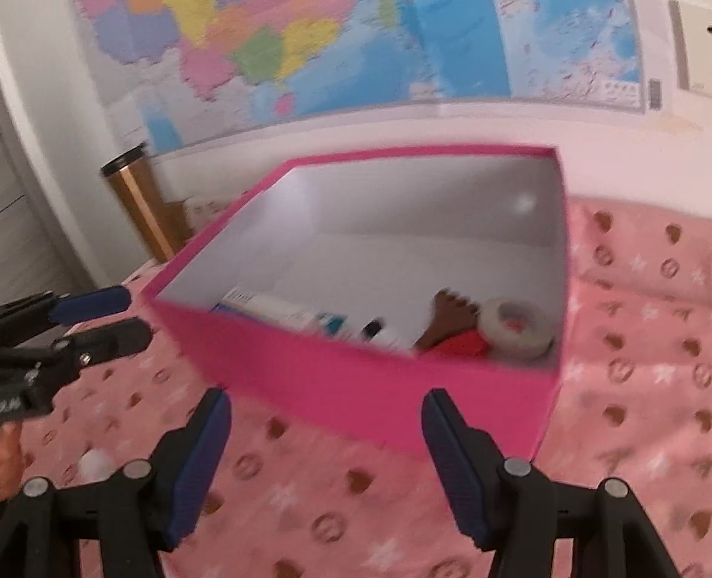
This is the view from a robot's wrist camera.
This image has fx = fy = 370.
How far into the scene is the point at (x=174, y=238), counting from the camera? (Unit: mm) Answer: Maybe 563 mm.
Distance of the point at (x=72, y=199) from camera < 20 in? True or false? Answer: false
